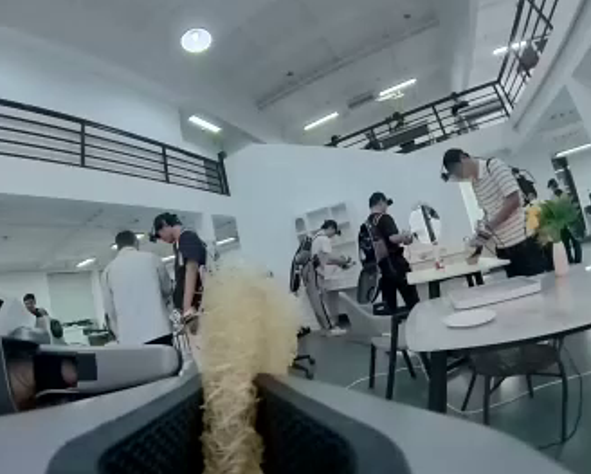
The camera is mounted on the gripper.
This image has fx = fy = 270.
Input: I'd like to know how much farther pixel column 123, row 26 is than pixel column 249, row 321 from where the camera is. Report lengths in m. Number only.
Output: 2.97
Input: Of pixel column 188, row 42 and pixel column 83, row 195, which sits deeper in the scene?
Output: pixel column 188, row 42
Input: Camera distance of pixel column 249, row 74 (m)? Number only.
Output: 5.41
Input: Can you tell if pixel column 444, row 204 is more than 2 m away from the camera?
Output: yes
